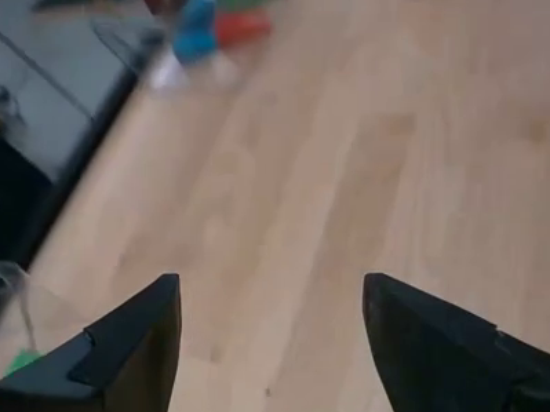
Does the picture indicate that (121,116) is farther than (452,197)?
Yes

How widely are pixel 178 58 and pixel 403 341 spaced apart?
0.526m

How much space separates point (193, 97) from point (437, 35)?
0.263m

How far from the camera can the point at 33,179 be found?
162.4 cm

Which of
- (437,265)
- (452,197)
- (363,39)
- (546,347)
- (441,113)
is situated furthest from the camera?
(363,39)

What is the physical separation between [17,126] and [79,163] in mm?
2351

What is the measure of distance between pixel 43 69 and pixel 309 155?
2875 millimetres

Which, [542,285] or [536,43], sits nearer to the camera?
[542,285]

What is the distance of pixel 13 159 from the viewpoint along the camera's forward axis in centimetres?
153.3

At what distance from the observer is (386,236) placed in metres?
0.354

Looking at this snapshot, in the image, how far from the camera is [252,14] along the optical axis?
0.544 m

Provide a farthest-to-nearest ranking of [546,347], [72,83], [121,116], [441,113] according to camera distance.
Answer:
[72,83] → [121,116] → [441,113] → [546,347]

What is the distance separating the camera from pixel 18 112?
2531mm

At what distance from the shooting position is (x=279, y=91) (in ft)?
1.577

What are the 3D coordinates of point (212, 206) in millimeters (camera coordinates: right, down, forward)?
(-60, 0, 423)

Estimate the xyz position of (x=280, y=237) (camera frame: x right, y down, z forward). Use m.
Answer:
(0.004, 0.027, 0.381)

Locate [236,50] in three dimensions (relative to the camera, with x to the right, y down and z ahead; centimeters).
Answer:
(-4.7, -18.5, 53.8)

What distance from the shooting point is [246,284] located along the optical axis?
366mm

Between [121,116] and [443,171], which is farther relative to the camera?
[121,116]

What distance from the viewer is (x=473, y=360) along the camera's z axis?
6.7 cm

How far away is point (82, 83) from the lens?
2.483m

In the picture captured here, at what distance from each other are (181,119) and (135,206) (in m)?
0.119

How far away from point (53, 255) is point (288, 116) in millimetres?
287
